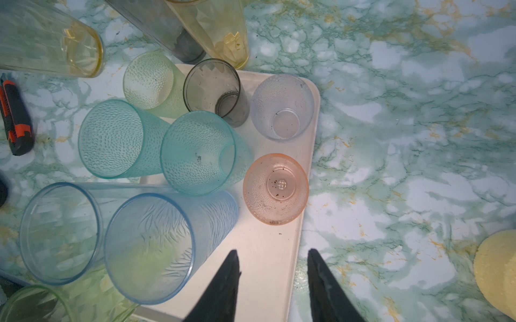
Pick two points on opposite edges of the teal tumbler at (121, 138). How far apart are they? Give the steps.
True size: about 7.3 cm
Opposite edges: (115, 177), (128, 103)
Size in the image = sqrt((128 - 115)^2 + (177 - 103)^2) = 75 px
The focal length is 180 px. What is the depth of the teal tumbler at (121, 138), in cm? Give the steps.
Depth = focal length * true size / size in the image = 180 * 7.3 / 75 = 17.5 cm
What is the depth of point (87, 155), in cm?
19.0
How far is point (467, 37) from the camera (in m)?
0.262
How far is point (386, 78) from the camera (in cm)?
27.1
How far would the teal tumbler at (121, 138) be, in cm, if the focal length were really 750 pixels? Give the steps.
Depth = focal length * true size / size in the image = 750 * 7.3 / 75 = 73.0 cm
